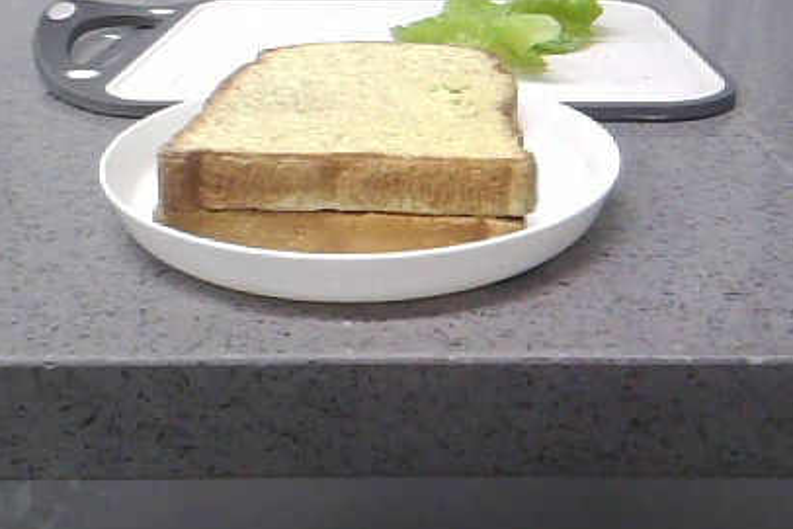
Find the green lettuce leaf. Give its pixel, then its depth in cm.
(557, 14), 53.4 cm
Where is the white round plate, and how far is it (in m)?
(571, 159), 0.375 m
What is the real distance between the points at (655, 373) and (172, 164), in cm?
15.2
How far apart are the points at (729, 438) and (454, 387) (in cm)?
7.9
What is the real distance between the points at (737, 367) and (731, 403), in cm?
1.1
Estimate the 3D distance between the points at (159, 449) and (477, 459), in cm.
9.0
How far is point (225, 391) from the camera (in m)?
0.262
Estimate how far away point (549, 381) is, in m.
0.261
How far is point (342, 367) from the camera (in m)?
0.261
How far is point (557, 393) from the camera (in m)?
0.263
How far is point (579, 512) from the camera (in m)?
0.305
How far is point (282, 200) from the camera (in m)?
0.291
